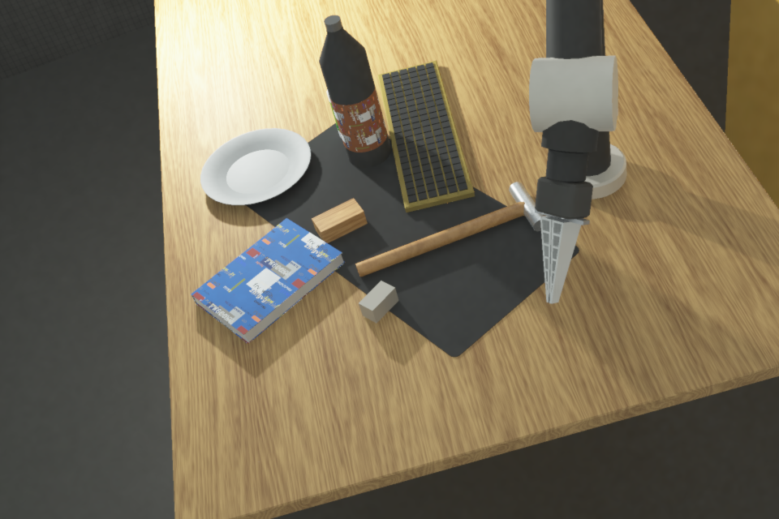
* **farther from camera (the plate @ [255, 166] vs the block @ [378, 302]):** The plate.
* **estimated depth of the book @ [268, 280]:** 1.77 m.
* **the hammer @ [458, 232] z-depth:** 1.76 m.
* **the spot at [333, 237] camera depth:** 1.84 m.
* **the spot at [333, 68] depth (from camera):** 1.80 m.
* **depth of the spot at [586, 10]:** 1.32 m.
